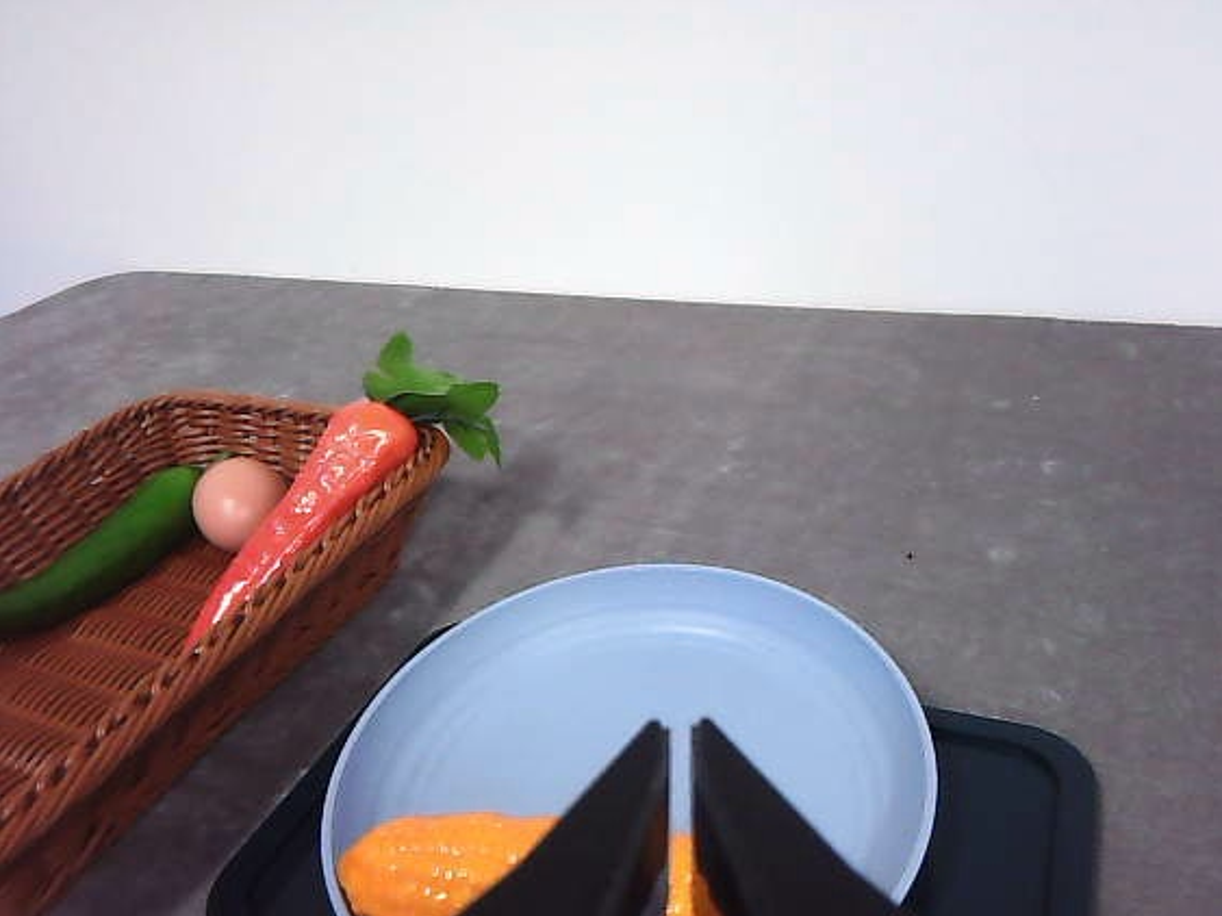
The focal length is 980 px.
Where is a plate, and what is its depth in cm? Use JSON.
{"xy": [515, 706], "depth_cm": 37.9}
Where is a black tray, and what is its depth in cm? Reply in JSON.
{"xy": [1001, 886], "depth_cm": 30.2}
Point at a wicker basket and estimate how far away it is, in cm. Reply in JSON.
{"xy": [85, 691], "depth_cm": 41.1}
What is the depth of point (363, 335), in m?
0.740
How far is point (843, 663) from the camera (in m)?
0.361
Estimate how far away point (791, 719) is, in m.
0.359
